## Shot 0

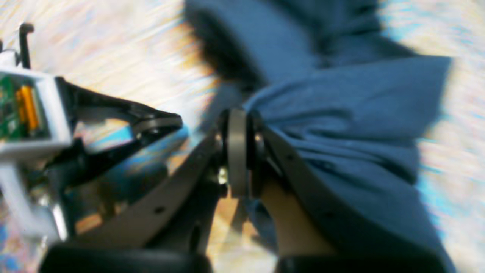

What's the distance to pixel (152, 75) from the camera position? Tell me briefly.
About 22.6 centimeters.
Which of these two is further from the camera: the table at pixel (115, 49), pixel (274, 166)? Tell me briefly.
The table at pixel (115, 49), I'd say.
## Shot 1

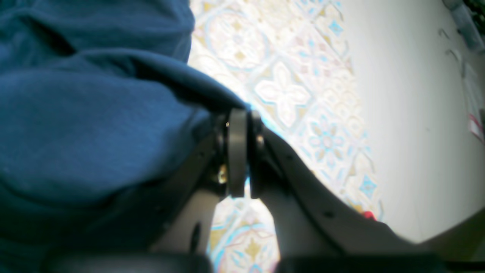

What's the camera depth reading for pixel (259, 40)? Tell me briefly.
27.6 centimeters from the camera.
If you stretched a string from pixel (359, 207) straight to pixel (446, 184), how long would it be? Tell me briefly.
25.0 centimeters or so.
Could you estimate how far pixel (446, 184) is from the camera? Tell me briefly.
Approximately 38.4 centimeters.
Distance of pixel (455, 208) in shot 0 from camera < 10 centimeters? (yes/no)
No
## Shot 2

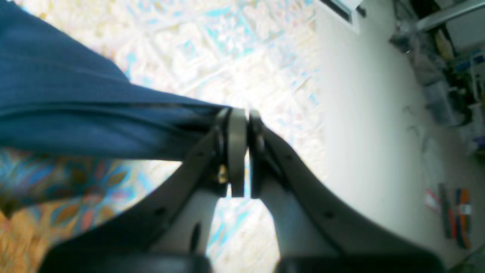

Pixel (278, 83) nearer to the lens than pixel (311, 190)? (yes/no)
No
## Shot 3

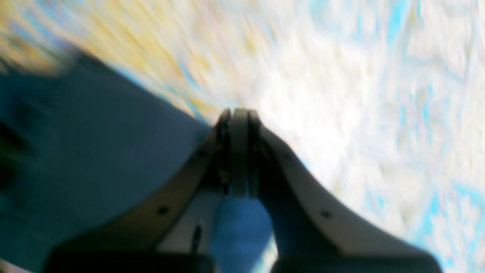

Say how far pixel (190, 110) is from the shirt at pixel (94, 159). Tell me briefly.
That's roughly 9.0 centimeters.
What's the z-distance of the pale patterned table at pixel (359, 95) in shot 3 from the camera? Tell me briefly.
Close to 17.9 centimeters.
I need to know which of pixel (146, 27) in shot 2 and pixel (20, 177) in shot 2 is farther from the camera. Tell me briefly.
I think pixel (146, 27) in shot 2.
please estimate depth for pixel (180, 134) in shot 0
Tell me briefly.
Its depth is about 21.0 centimeters.
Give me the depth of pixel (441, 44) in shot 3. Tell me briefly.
Looks like 18.1 centimeters.
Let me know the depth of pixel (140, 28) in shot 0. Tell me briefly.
Looks like 24.1 centimeters.
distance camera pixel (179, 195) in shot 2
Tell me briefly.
About 6.4 centimeters from the camera.
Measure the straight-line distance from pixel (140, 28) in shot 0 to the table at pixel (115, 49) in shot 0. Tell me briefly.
It comes to 3.9 centimeters.
